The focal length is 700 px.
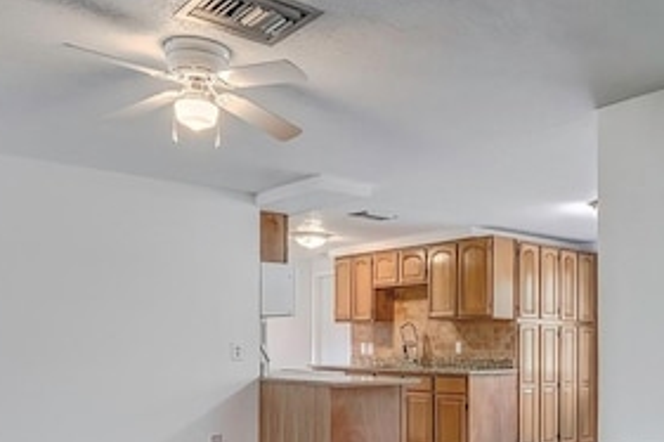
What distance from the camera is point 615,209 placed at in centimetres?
313

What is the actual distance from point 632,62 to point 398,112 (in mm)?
1181

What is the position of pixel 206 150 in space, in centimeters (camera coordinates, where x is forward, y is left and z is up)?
(445, 70, 39)

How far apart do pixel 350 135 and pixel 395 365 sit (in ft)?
14.1

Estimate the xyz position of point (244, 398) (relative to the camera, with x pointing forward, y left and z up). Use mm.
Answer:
(5378, 633, -1354)

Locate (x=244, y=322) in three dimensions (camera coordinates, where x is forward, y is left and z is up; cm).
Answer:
(547, 63, -79)

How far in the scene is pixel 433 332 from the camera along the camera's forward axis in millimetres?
7750

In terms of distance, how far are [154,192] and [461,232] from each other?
120 inches

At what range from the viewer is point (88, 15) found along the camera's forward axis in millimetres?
2699

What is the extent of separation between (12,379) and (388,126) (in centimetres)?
275

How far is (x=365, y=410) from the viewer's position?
478 cm

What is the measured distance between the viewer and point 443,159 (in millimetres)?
4354

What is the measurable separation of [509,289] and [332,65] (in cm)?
428

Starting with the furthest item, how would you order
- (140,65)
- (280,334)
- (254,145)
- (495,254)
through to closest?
(280,334), (495,254), (254,145), (140,65)

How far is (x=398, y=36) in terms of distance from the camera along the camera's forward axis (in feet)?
8.85

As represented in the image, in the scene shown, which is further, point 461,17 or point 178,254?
point 178,254

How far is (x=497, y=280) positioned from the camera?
21.8ft

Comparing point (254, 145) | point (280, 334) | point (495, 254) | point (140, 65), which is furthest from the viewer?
point (280, 334)

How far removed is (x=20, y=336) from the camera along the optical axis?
4.63m

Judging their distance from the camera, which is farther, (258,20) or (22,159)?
(22,159)

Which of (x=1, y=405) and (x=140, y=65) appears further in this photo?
(x=1, y=405)

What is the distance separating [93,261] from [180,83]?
2331 millimetres

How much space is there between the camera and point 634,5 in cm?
232
